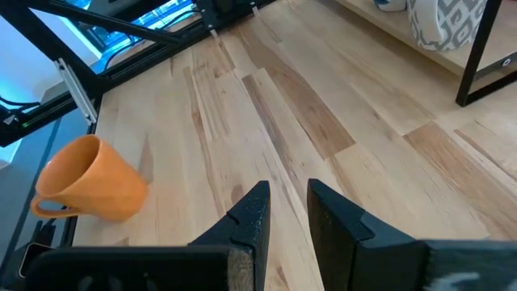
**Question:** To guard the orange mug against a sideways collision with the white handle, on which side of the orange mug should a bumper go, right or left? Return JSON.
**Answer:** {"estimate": "right"}

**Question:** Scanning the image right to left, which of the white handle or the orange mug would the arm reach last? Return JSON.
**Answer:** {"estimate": "the orange mug"}

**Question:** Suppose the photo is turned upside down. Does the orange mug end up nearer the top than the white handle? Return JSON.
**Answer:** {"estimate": "yes"}

